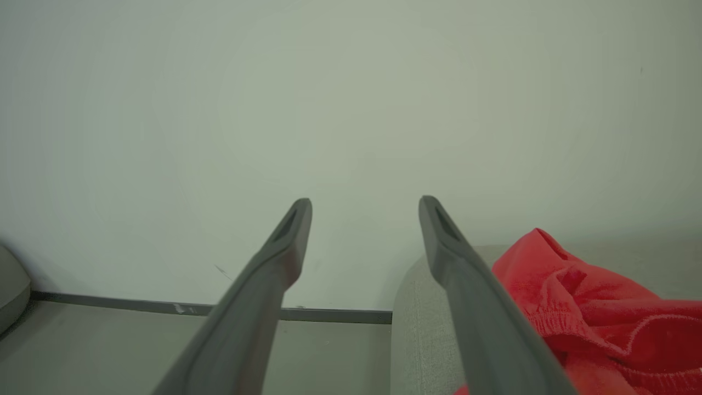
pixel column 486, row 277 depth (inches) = 2.8
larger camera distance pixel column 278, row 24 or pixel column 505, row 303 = pixel column 278, row 24
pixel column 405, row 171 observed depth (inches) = 19.4
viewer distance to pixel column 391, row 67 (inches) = 16.3
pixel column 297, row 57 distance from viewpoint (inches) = 16.9
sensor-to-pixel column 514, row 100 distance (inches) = 16.0
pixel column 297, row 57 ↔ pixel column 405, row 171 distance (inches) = 10.3
